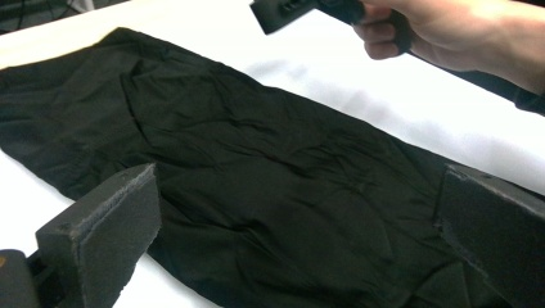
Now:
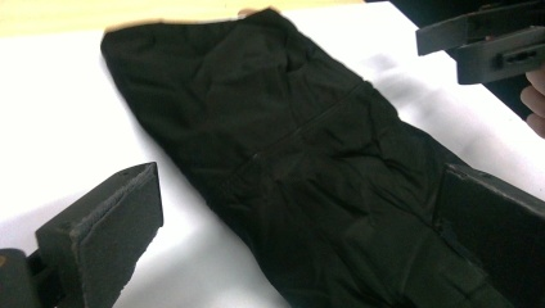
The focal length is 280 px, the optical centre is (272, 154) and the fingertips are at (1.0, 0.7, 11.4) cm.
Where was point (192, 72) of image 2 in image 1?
[50, 100]
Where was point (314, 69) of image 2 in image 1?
[167, 67]
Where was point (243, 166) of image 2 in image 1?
[77, 157]
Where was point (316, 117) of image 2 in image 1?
[164, 104]
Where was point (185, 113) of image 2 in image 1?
[41, 133]
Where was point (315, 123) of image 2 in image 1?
[163, 109]
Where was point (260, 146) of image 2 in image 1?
[92, 139]
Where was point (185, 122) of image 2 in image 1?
[39, 140]
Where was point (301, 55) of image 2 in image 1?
[156, 59]
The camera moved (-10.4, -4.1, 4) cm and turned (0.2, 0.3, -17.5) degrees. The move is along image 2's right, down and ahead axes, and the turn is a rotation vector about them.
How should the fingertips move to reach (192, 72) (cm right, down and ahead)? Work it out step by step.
In image 1: (50, 100)
Lens distortion: small
With the camera's turn undone = (50, 100) rotated by (-0.2, -0.3, 17.5) degrees = (74, 36)
Parallax in x = 74 − 192 = -118 px
Pixels from centre = 74 − 272 = -198 px
Depth = (focal length × move right − pixels from centre × move ahead) ÷ parallax = (280 × (-10.4) − (-198) × 4) ÷ (-118) = (-2912 − (-792)) ÷ (-118) = -2120 ÷ (-118) = 18.0 cm
Right of the camera = (x − centre x) × depth ÷ focal length = (192 − 272) × 18.0 ÷ 280 = -5.1 cm
Down from the camera = (y − centre y) × depth ÷ focal length = (72 − 154) × 18.0 ÷ 280 = -5.3 cm
From the fingertips = (right, down, depth) − fingertips = (-5.1, -5.3, 18.0) − (1.0, 0.7, 11.4) = (-6.1, -6.0, 6.6) cm
Is that point where the fingertips would close? no
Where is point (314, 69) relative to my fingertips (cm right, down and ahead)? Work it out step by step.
In image 1: (167, 67)
Lens distortion: small
With the camera's turn undone = (167, 67) rotated by (-0.2, -0.3, 17.5) degrees = (196, 40)
Parallax in x = 196 − 314 = -118 px
Pixels from centre = 196 − 272 = -76 px
Depth = (focal length × move right − pixels from centre × move ahead) ÷ parallax = (280 × (-10.4) − (-76) × 4) ÷ (-118) = (-2912 − (-304)) ÷ (-118) = -2608 ÷ (-118) = 22.1 cm
Right of the camera = (x − centre x) × depth ÷ focal length = (314 − 272) × 22.1 ÷ 280 = 3.3 cm
Down from the camera = (y − centre y) × depth ÷ focal length = (69 − 154) × 22.1 ÷ 280 = -6.7 cm
From the fingertips = (right, down, depth) − fingertips = (3.3, -6.7, 22.1) − (1.0, 0.7, 11.4) = (2.3, -7.4, 10.7) cm
Is that point where the fingertips would close? no
